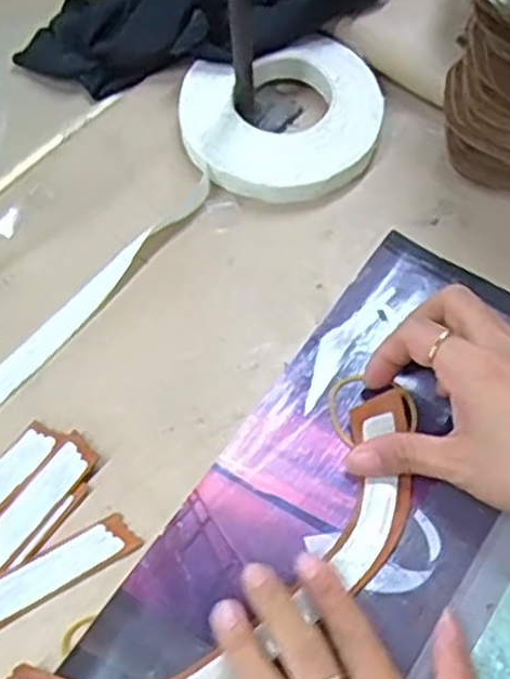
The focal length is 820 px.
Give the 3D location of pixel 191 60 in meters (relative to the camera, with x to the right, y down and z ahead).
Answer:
(-0.037, -0.165, 0.501)

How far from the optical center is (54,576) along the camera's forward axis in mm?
375

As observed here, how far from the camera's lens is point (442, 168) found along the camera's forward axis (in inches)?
19.01

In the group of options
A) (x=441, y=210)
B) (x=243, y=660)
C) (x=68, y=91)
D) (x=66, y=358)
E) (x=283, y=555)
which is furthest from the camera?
(x=68, y=91)

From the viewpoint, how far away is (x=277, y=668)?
0.333m

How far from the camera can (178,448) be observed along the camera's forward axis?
40.6cm

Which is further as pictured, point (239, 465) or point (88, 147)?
point (88, 147)

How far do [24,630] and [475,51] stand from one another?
0.353m

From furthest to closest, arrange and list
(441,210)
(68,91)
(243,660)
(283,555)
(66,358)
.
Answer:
1. (68,91)
2. (441,210)
3. (66,358)
4. (283,555)
5. (243,660)

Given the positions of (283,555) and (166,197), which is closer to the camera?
(283,555)

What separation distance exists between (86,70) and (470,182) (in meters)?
0.242

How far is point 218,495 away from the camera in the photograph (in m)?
0.390

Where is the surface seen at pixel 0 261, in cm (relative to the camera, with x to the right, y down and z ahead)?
(-13.9, -4.2, 46.3)

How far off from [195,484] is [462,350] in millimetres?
141

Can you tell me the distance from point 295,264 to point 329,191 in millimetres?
51

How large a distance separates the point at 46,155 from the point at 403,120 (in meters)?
0.215

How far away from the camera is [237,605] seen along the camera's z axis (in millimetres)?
356

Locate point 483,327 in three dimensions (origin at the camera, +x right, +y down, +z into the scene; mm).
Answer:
(106, -5, 376)

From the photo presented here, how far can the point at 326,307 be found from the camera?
0.441 meters

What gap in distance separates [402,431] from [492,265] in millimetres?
122

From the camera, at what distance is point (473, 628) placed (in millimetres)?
352

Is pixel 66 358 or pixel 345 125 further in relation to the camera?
pixel 345 125

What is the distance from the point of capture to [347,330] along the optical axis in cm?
43.2
